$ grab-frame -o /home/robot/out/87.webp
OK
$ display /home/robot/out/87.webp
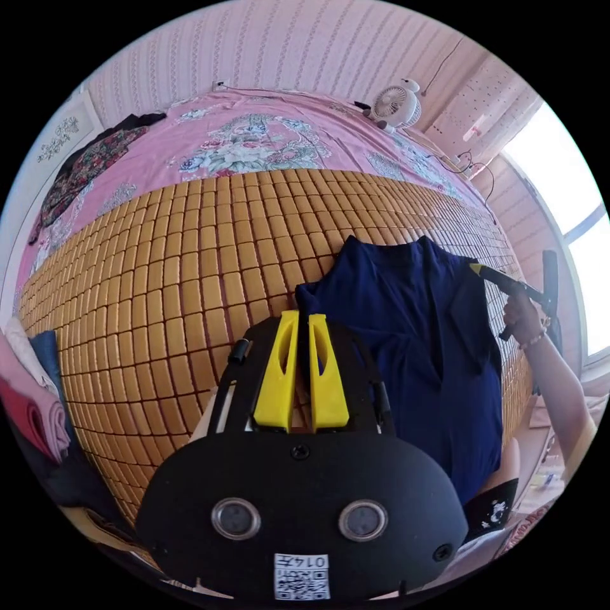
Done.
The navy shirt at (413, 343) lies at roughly 21.1 centimeters from the camera.
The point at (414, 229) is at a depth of 28.6 centimeters.
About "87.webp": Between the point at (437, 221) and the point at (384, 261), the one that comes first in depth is the point at (384, 261).
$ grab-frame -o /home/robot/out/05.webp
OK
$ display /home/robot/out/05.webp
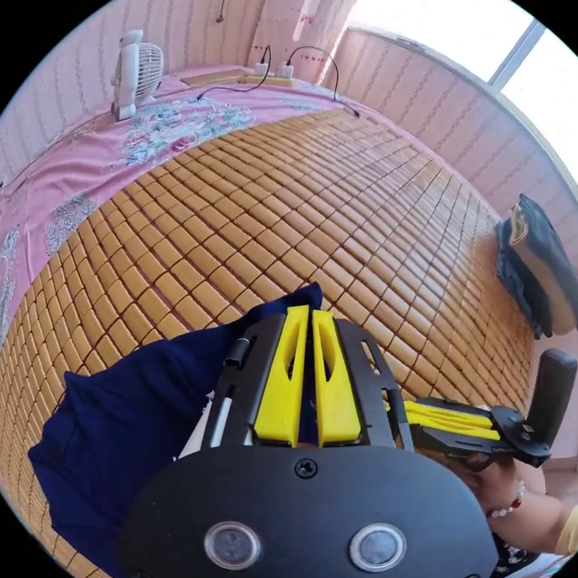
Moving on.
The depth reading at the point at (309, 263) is 23.4 centimeters.
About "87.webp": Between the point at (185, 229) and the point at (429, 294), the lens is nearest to the point at (185, 229).
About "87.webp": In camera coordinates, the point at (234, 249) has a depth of 19.7 centimeters.
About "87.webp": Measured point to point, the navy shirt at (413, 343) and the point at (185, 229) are 33.6 centimeters apart.
